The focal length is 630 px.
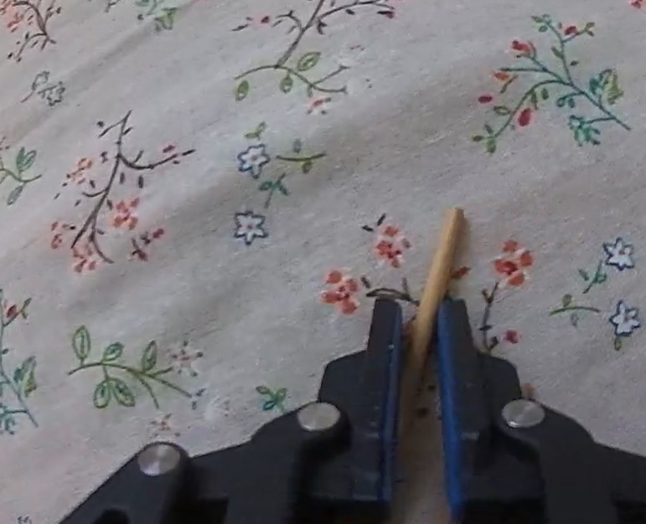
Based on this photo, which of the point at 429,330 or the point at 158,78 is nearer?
the point at 429,330

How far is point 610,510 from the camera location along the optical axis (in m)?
0.051

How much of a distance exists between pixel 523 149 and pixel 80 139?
0.144 m

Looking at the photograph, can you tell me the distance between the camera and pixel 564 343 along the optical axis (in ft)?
0.392

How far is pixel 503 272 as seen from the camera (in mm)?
126

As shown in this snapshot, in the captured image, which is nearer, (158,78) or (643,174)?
(643,174)

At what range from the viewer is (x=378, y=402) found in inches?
3.12

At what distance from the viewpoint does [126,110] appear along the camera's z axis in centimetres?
16.0

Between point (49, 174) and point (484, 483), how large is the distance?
0.162 meters

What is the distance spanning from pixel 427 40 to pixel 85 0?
144mm

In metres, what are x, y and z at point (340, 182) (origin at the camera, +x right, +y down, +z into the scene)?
(0.005, -0.021, 0.138)

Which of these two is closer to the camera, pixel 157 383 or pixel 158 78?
pixel 157 383

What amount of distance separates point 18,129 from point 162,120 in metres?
0.069

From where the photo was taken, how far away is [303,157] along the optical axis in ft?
0.461

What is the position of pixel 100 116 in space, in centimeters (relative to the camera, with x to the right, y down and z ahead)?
(-7.9, -4.6, 16.2)

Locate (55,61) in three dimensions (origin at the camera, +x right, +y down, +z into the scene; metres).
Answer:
(-0.109, -0.073, 0.174)

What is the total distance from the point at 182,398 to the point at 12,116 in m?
0.128

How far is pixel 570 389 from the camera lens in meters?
0.117

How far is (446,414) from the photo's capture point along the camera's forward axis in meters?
0.078

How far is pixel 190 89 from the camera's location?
0.155m

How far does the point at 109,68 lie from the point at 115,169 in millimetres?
43
